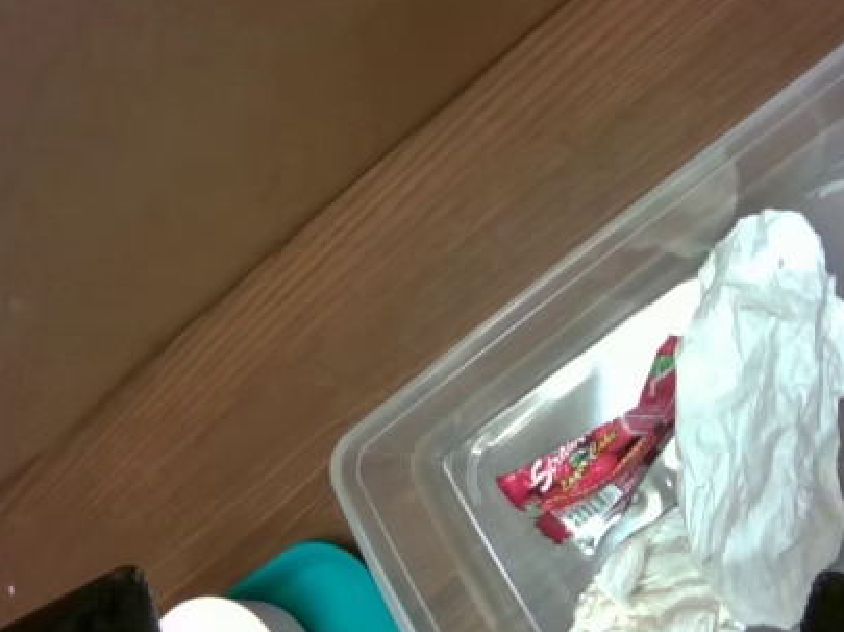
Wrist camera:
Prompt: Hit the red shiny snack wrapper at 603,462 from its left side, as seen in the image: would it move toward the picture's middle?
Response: No

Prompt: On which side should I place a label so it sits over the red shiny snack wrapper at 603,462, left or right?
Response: Right

